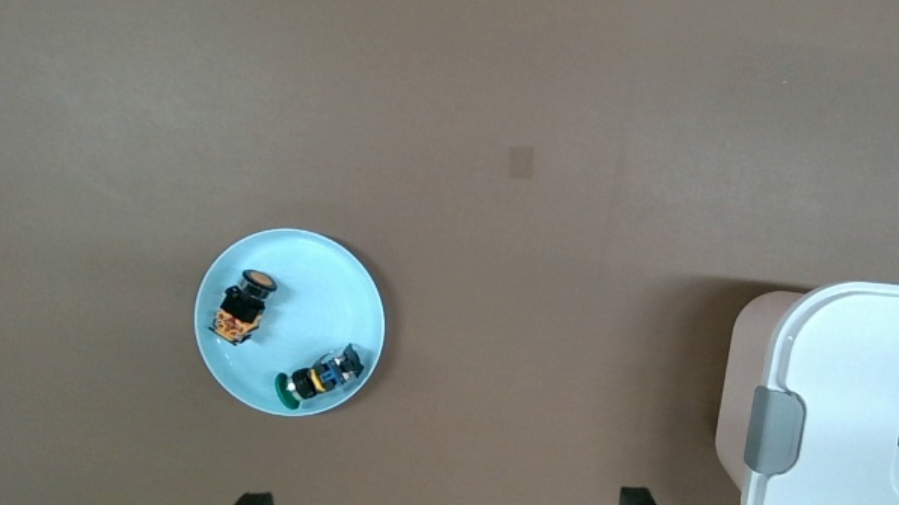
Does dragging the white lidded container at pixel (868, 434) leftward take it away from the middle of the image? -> no
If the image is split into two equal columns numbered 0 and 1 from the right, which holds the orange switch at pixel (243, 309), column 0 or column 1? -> column 1
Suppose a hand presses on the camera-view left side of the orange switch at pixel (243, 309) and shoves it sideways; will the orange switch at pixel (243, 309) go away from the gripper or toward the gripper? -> toward the gripper
